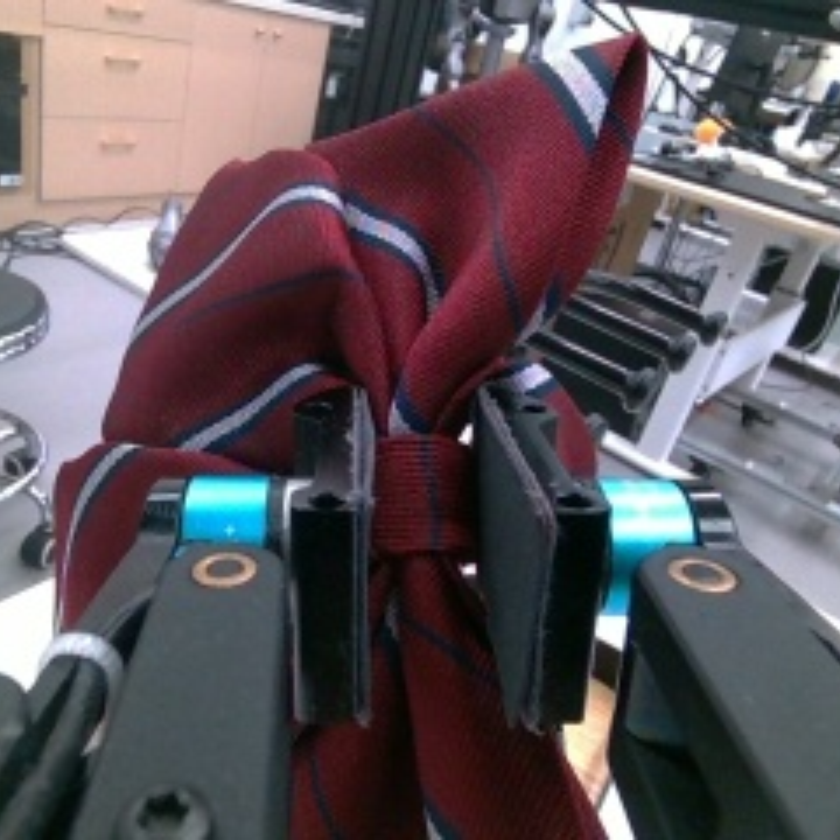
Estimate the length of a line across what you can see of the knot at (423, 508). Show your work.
Real size ≈ 1.6 cm
Edge pixels: (423, 435), (423, 551)
Size in the image = 551 − 435 = 116 px
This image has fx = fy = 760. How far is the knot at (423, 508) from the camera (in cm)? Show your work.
Depth = focal length × real size ÷ size in the image = 760 × 1.6 ÷ 116 = 10.5 cm
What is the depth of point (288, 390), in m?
0.116
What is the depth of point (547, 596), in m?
0.076
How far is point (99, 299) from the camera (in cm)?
222.3
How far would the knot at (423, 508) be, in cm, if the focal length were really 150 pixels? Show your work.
Depth = focal length × real size ÷ size in the image = 150 × 1.6 ÷ 116 = 2.1 cm
